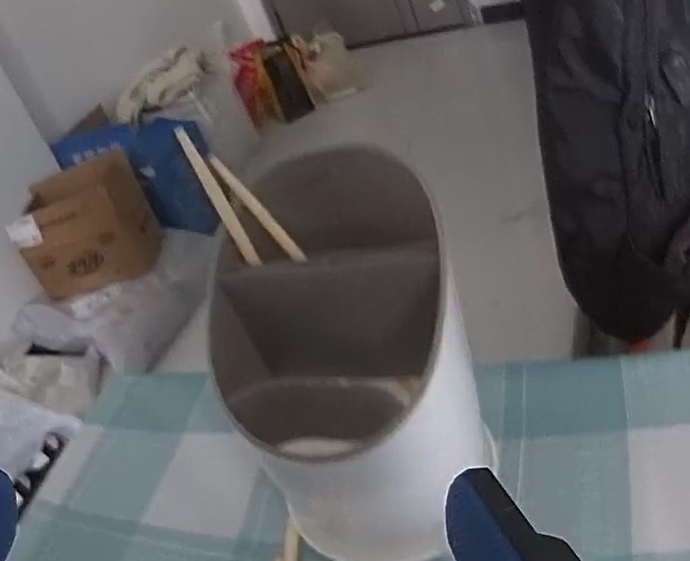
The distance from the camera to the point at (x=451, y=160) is 1.478 metres.
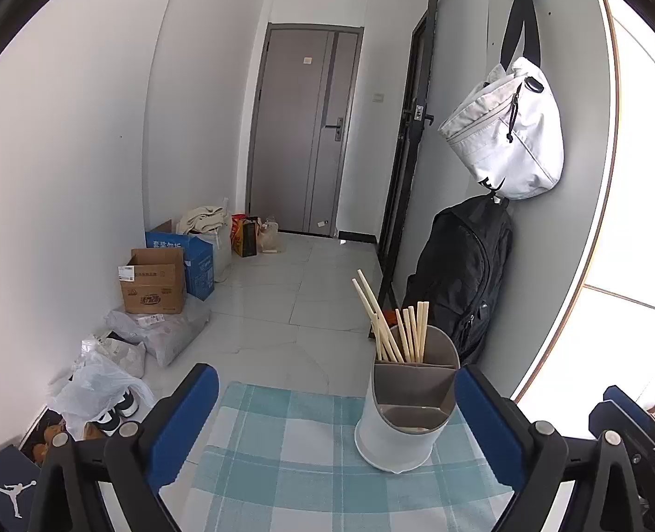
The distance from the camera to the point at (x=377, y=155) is 2.329 metres.
